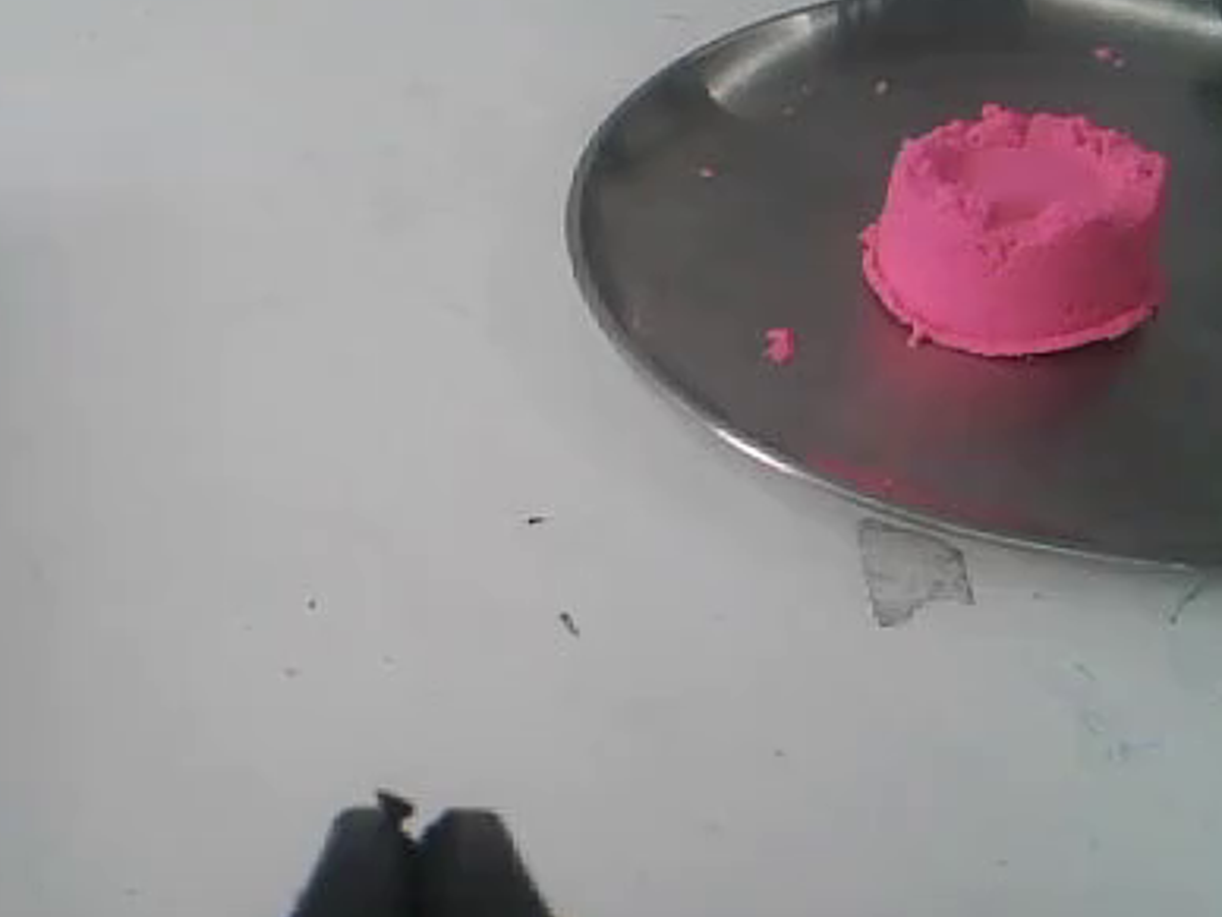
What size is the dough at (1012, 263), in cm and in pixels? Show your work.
Physical size ≈ 6.1 cm
Endpoints: (1007, 358), (1020, 113)
Apparent size = √((1020 − 1007)² + (358 − 113)²) = 245 px
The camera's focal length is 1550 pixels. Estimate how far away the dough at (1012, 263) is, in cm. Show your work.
Distance = focal length × physical size / apparent size = 1550 × 6.1 / 245 = 38.6 cm
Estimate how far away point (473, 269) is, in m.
0.429
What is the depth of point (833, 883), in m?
0.268
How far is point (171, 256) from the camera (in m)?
0.446
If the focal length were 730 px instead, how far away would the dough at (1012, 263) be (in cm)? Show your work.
Distance = focal length × physical size / apparent size = 730 × 6.1 / 245 = 18.2 cm
